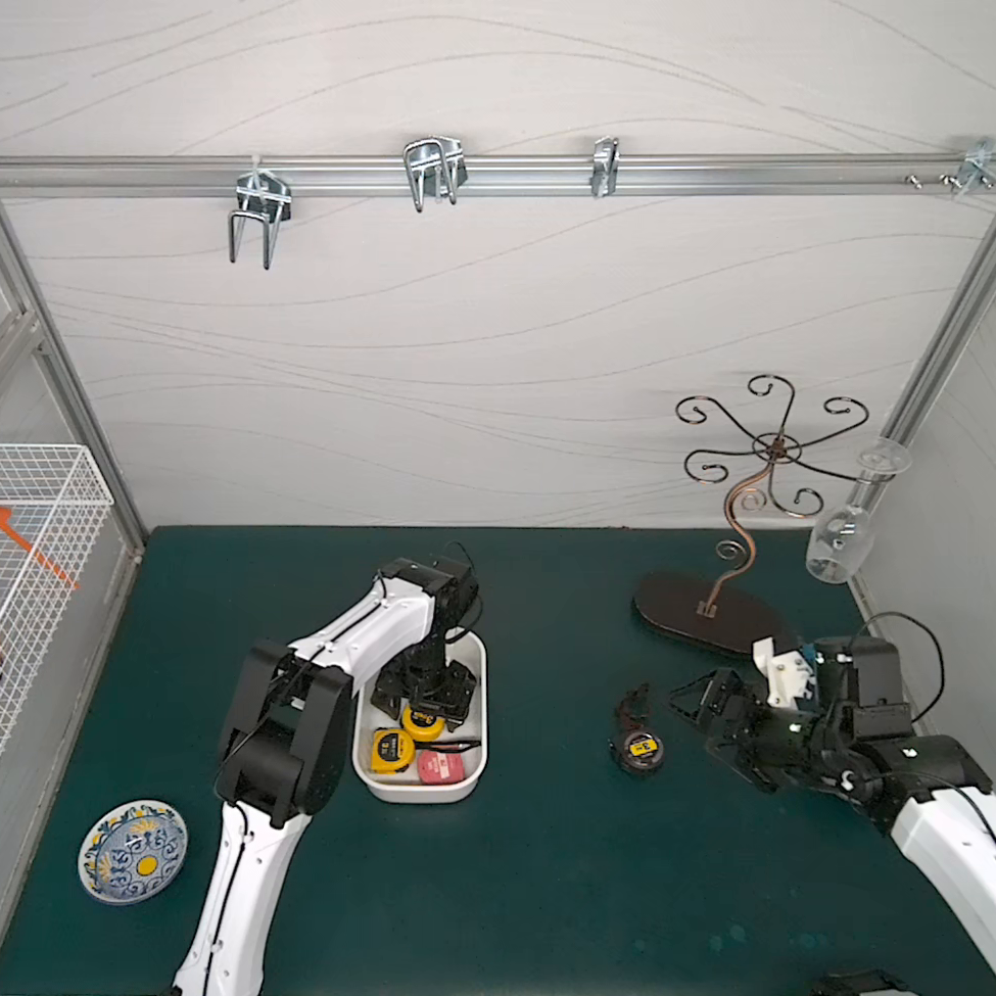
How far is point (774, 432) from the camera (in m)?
0.899
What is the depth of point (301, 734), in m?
0.598
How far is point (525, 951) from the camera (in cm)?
82.4
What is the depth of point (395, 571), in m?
0.783
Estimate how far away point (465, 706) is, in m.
0.922
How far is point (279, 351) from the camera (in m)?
1.014
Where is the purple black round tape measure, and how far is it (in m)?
(644, 748), 0.944 m
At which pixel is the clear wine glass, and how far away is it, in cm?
(838, 540), 90.5 cm
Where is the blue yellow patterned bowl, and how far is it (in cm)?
(139, 846), 88.5 cm
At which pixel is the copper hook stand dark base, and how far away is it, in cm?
(723, 609), 110.9 cm
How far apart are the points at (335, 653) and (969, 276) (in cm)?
91.9
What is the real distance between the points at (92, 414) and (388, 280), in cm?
47.3
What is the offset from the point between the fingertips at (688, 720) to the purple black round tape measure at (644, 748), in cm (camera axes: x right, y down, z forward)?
-1.4, 5.7, 13.8
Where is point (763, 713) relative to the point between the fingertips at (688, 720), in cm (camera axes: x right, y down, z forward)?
4.4, -2.2, -9.3
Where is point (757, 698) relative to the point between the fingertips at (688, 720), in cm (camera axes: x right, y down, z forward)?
3.8, -3.7, -9.5
